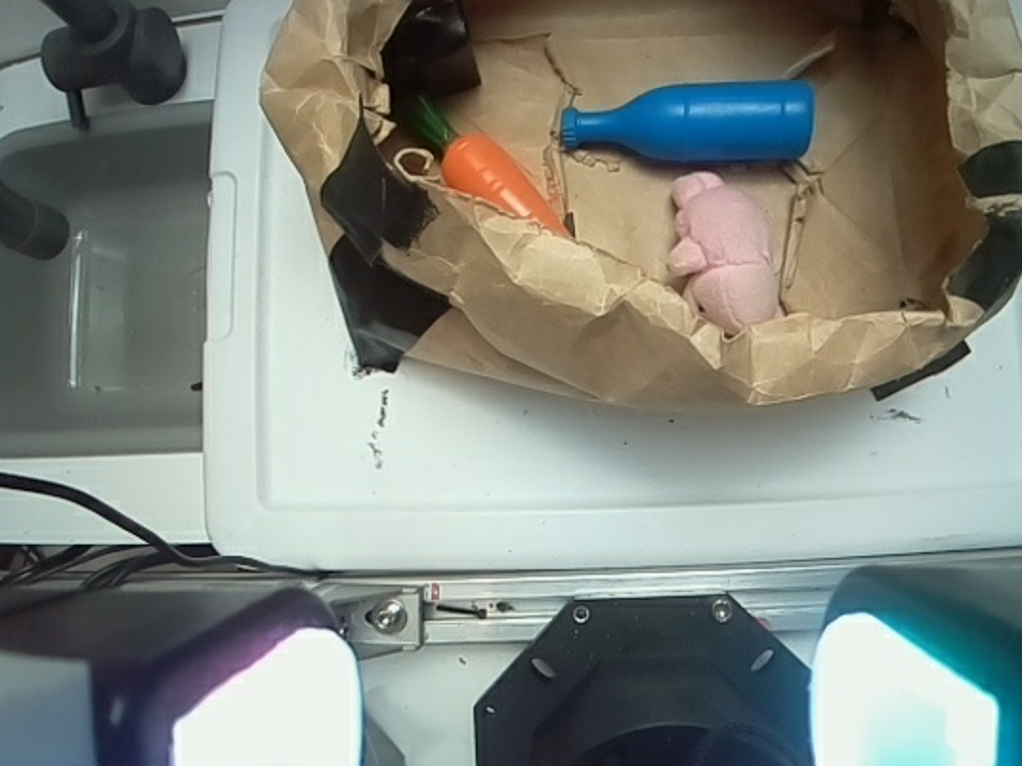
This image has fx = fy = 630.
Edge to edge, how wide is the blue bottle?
around 1.4 in

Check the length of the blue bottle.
around 4.5 in

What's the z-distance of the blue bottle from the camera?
around 10.9 in

